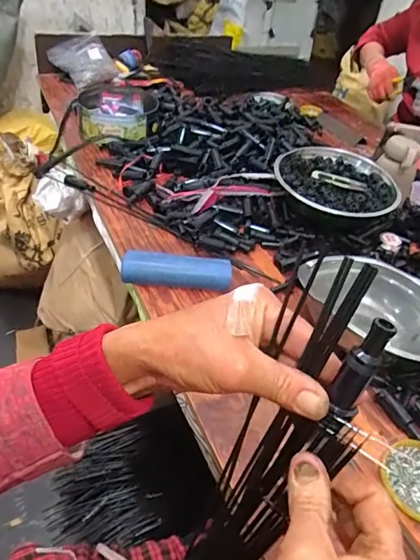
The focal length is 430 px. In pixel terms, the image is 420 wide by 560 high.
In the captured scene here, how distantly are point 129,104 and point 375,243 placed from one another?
2.207ft

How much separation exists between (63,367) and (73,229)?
87.0 cm

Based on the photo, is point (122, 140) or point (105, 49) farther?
point (105, 49)

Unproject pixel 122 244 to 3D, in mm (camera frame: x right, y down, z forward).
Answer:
(-146, -59, 724)

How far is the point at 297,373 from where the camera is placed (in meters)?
0.266

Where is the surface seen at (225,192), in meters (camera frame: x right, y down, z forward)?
(0.030, -0.165, 0.815)

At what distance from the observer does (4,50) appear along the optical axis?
79.92 inches

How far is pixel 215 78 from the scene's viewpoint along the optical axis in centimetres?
143.0

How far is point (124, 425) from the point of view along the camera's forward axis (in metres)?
1.162

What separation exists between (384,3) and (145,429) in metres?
2.385

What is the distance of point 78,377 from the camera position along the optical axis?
0.279m

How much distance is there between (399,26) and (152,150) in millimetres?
1035

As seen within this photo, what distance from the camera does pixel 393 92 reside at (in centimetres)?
132.6

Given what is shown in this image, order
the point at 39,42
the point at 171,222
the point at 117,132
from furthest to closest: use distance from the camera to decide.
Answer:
the point at 39,42
the point at 117,132
the point at 171,222

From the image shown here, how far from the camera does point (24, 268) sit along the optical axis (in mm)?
1316

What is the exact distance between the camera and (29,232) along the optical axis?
1.193 metres

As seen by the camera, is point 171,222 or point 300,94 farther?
point 300,94

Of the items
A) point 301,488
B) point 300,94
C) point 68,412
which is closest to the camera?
point 301,488

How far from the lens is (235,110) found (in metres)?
1.022

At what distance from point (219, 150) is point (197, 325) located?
2.361ft

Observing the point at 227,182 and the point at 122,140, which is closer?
the point at 227,182

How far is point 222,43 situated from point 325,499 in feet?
5.049

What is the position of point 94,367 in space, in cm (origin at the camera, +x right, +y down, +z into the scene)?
(-7.4, 5.6, 27.6)
